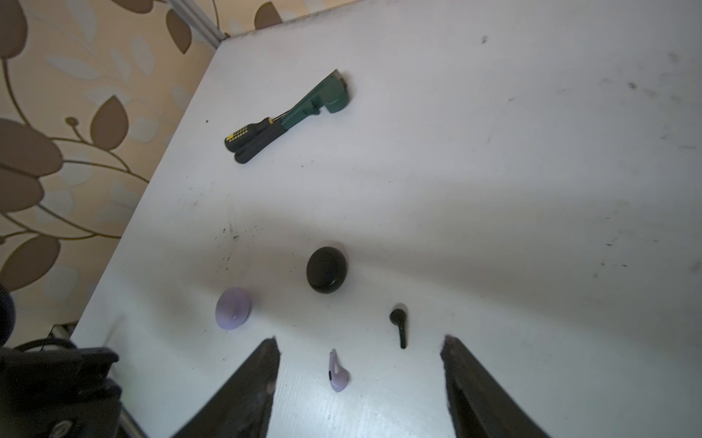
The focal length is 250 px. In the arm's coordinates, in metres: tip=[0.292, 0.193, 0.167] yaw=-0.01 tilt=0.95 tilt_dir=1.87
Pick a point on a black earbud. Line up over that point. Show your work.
Black earbud: at (399, 321)
Going straight down, the gripper lands at: (424, 339)
Error right in the picture ≈ -0.019 m
Error up in the picture ≈ 0.015 m
Picture right, in the arm's axes = (cos(yaw), sin(yaw)) = (cos(-0.01), sin(-0.01)) = (1.000, -0.010)
Picture up, in the arm's axes = (-sin(yaw), cos(yaw)) = (0.010, 1.000)
Move = error right * picture right + error up * picture up = -0.019 * (1.000, -0.010) + 0.015 * (0.010, 1.000) = (-0.019, 0.015) m
Target = tip + move = (0.292, 0.193) + (-0.019, 0.015) = (0.273, 0.208) m
Distance to move = sqrt((-0.019)^2 + 0.015^2) = 0.024 m
Lined up before moving (within 0.02 m)? 0.024 >= 0.02, so no
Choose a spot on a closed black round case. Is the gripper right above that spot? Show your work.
Closed black round case: at (327, 268)
Going straight down, the gripper lands at: (424, 339)
Error right in the picture ≈ -0.096 m
Error up in the picture ≈ 0.066 m
Picture right, in the arm's axes = (cos(yaw), sin(yaw)) = (cos(-0.01), sin(-0.01)) = (1.000, -0.010)
Picture up, in the arm's axes = (-sin(yaw), cos(yaw)) = (0.010, 1.000)
Move = error right * picture right + error up * picture up = -0.096 * (1.000, -0.010) + 0.066 * (0.010, 1.000) = (-0.095, 0.067) m
Target = tip + move = (0.292, 0.193) + (-0.095, 0.067) = (0.197, 0.260) m
Distance to move = sqrt((-0.095)^2 + 0.067^2) = 0.116 m
Lined up (within 0.02 m)? 0.116 >= 0.02, so no
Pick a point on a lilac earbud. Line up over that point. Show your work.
Lilac earbud: at (338, 373)
Going straight down, the gripper lands at: (424, 339)
Error right in the picture ≈ -0.086 m
Error up in the picture ≈ -0.029 m
Picture right, in the arm's axes = (cos(yaw), sin(yaw)) = (cos(-0.01), sin(-0.01)) = (1.000, -0.010)
Picture up, in the arm's axes = (-sin(yaw), cos(yaw)) = (0.010, 1.000)
Move = error right * picture right + error up * picture up = -0.086 * (1.000, -0.010) + (-0.029) * (0.010, 1.000) = (-0.086, -0.028) m
Target = tip + move = (0.292, 0.193) + (-0.086, -0.028) = (0.206, 0.165) m
Distance to move = sqrt((-0.086)^2 + (-0.028)^2) = 0.090 m
Lined up before moving (within 0.02 m)? 0.090 >= 0.02, so no
